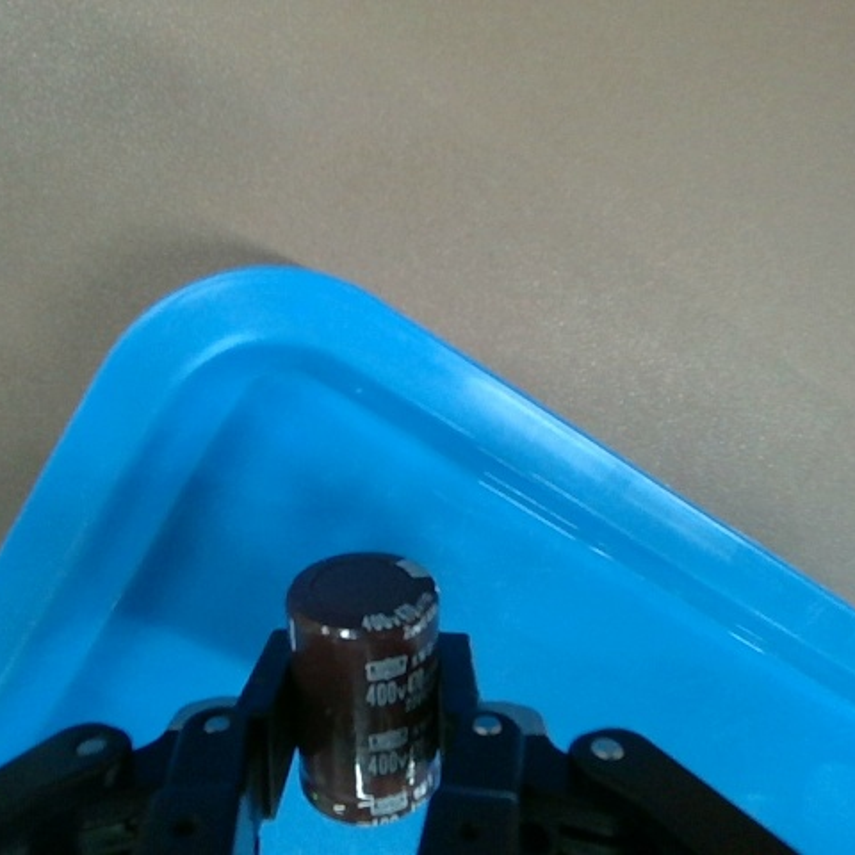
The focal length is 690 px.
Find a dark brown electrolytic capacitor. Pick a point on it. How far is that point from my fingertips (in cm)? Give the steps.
Where the fingertips would meet: at (368, 696), depth ~ 16.4 cm
Dark brown electrolytic capacitor: at (364, 649), depth ~ 12.3 cm
Forward = object depth - fingertip depth = 12.3 - 16.4 = -4.1 cm
Right of the fingertips ~ 0.2 cm
Down from the fingertips ~ -2.4 cm
Total distance = sqrt(forward**2 + right**2 + down**2) = sqrt((-4.1)**2 + 0.2**2 + (-2.4)**2) = 4.8 cm
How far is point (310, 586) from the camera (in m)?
0.14
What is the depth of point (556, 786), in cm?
10.9
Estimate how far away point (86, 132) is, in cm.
14.4
